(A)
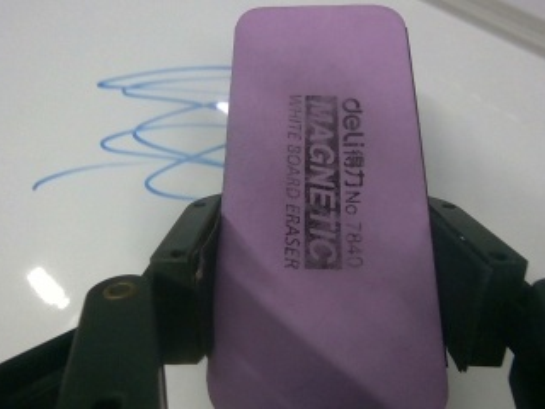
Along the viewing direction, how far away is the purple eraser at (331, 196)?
Somewhere near 8.5 centimetres.

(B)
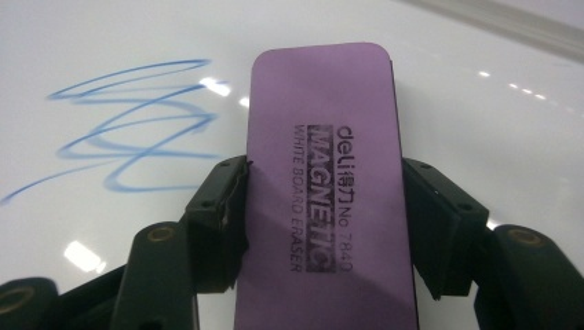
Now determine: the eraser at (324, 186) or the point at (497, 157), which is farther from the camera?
That would be the point at (497, 157).

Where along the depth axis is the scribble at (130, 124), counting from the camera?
Estimated at 13.7 centimetres.

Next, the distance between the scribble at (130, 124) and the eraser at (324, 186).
approx 10.1 centimetres

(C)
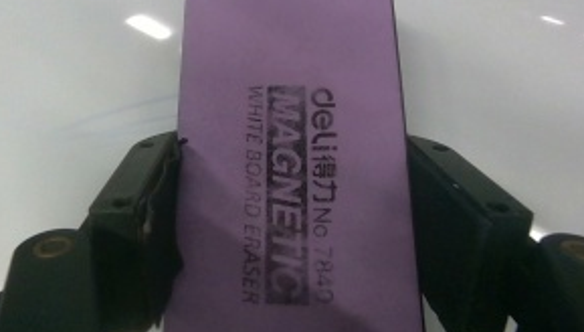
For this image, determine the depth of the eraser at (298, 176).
8.5 centimetres from the camera.

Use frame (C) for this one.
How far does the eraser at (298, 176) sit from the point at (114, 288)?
Approximately 3.8 centimetres.

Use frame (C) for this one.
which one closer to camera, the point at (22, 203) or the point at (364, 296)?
The point at (364, 296).

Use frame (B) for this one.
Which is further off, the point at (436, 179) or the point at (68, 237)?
The point at (68, 237) is more distant.

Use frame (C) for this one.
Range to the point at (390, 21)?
Around 9.0 centimetres.

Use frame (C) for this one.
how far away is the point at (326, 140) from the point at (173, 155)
I'd say 3.0 centimetres.

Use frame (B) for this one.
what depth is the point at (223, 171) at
8.6 centimetres, roughly.

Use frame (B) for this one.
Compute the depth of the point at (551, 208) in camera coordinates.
It's roughly 11.8 centimetres from the lens.

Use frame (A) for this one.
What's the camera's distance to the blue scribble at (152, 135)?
Maybe 15.6 centimetres.

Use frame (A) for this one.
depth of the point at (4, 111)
I'd say 16.7 centimetres.

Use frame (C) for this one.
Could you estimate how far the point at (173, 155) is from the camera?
It's roughly 8.5 centimetres from the lens.

